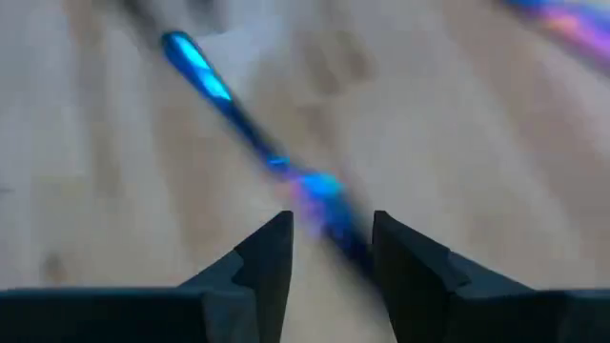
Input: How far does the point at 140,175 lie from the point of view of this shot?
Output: About 0.174 meters from the camera.
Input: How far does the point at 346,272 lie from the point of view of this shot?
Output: About 0.142 meters from the camera.
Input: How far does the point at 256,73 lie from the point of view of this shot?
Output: About 0.174 meters from the camera.
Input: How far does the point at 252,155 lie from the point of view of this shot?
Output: About 0.164 meters from the camera.
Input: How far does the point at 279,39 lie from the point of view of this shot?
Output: About 0.177 meters from the camera.
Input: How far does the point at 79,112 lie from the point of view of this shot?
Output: About 0.192 meters from the camera.
